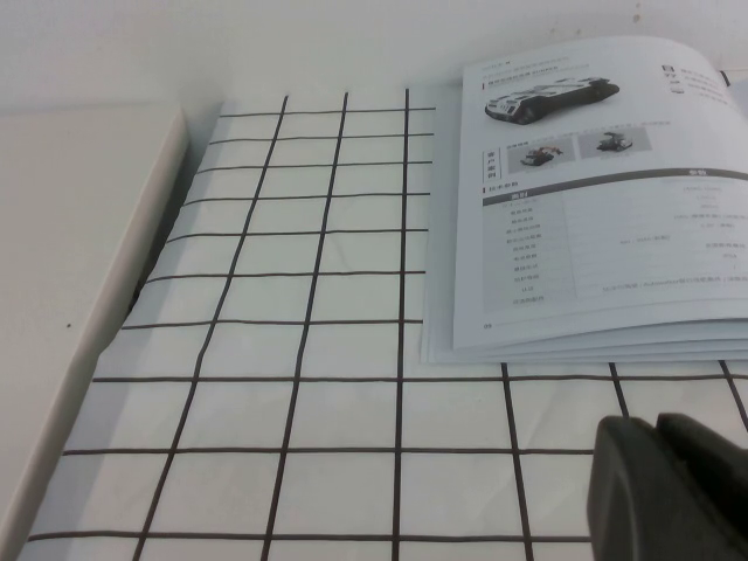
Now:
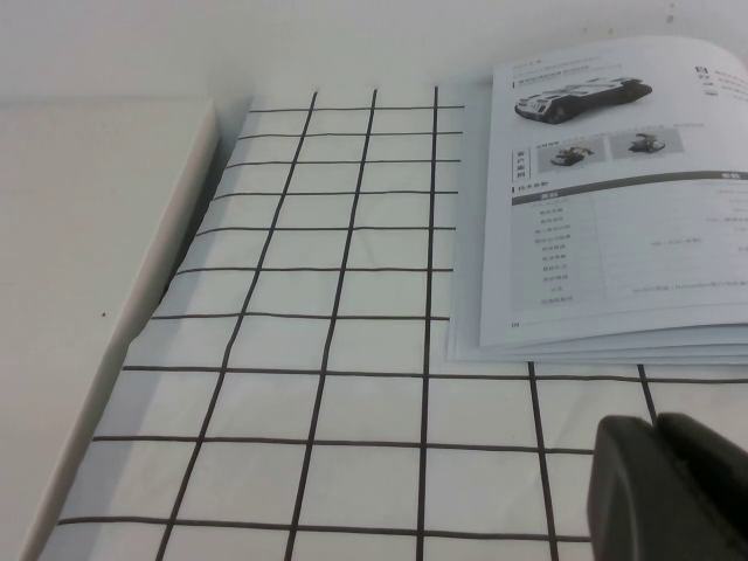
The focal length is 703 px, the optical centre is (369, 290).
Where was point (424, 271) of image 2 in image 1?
[397, 274]
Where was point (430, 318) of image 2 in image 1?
[404, 321]
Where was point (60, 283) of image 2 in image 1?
[28, 294]
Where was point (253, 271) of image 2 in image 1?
[224, 278]
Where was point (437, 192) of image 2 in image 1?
[409, 193]
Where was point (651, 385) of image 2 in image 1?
[623, 383]
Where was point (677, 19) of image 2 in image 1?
[643, 18]
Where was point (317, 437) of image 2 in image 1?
[291, 445]
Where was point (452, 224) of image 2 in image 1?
[425, 226]
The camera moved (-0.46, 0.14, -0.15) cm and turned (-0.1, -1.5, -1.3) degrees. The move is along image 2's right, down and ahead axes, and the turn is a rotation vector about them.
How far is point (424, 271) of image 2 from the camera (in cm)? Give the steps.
In image 1: (397, 274)
Lens distortion: small
Without the rotation = (397, 274) rotated by (0.1, 1.5, 1.3) degrees = (416, 274)
Disparity in x = 416 - 424 = -8 px, too small to triangulate
Depth by eye ≈ 40.0 cm
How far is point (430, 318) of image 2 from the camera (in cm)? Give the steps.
In image 1: (404, 321)
Lens distortion: small
Without the rotation = (404, 321) rotated by (0.1, 1.5, 1.3) degrees = (422, 321)
Disparity in x = 422 - 430 = -8 px, too small to triangulate
Depth by eye ≈ 37.0 cm
